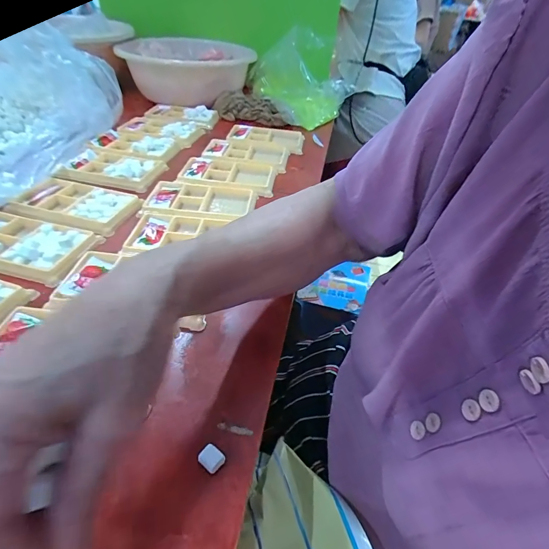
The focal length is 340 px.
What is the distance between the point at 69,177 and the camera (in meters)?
0.461

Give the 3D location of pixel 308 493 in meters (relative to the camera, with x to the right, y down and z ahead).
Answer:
(0.029, 0.192, 0.301)

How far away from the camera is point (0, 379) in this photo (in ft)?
0.395

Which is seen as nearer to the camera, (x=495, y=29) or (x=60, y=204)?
(x=495, y=29)

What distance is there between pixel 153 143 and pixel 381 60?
2.739ft

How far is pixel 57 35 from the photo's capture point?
504mm

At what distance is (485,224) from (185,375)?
8.81 inches

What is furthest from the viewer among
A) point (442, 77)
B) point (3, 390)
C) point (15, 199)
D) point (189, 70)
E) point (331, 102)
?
point (331, 102)

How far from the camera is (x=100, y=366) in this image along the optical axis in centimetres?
13.3

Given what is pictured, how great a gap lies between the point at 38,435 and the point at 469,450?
0.729ft

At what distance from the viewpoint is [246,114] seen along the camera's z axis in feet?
2.269

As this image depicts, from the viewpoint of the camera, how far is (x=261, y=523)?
28.3cm

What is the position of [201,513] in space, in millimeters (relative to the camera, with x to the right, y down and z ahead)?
(-42, 138, 197)

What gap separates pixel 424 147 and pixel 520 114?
52 millimetres

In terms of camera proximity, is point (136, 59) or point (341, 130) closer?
point (136, 59)

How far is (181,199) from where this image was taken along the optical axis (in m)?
0.433

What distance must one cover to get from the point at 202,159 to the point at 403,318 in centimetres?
39.0

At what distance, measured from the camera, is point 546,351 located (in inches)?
6.65

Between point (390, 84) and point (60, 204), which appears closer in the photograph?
point (60, 204)

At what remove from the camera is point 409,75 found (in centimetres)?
110.8

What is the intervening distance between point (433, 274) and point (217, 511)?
198 millimetres

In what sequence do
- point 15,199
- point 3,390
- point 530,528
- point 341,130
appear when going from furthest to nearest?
point 341,130 → point 15,199 → point 530,528 → point 3,390

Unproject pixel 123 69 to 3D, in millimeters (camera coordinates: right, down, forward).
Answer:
(-306, -416, 695)
